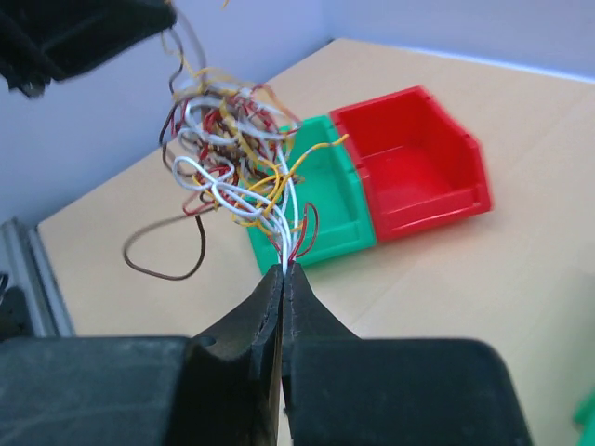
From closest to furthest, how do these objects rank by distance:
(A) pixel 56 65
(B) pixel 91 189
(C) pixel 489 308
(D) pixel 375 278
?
(A) pixel 56 65
(C) pixel 489 308
(D) pixel 375 278
(B) pixel 91 189

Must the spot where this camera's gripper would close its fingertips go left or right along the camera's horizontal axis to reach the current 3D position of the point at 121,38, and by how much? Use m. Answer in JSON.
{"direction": "left", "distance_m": 0.108}

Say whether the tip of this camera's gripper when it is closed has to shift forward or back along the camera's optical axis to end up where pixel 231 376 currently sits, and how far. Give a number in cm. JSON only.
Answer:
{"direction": "back", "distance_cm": 10.4}

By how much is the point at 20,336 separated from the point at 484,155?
23.01 inches

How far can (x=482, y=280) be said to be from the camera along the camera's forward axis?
33.8cm

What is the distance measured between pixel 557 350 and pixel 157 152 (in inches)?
24.92

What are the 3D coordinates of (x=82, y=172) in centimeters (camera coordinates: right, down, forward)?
(-38.6, -9.5, 64.7)

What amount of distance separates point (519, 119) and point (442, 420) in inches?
21.50

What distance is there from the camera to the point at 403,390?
3.1cm

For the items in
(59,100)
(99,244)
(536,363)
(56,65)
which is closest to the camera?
(56,65)

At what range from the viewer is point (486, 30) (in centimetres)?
56.6

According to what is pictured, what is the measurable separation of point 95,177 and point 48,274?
0.227 metres

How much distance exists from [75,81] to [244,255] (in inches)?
16.45

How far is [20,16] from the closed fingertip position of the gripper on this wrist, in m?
0.218

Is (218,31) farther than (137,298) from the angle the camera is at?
Yes

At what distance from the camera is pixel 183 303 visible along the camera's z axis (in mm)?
408

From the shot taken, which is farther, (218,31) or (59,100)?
(218,31)

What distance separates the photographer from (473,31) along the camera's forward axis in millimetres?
582

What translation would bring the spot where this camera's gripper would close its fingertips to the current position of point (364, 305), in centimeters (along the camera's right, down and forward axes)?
(6.8, 5.7, 20.2)

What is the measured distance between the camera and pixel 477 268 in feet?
1.138

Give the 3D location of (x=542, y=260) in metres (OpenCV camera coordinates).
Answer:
(0.225, 0.032, 0.336)

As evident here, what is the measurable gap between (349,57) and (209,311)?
575 millimetres

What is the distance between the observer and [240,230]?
46.6 centimetres

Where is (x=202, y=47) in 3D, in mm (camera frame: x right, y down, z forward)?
(-180, -330, 677)

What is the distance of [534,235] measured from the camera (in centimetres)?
35.5

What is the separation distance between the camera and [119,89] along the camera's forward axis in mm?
622

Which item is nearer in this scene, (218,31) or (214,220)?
(214,220)
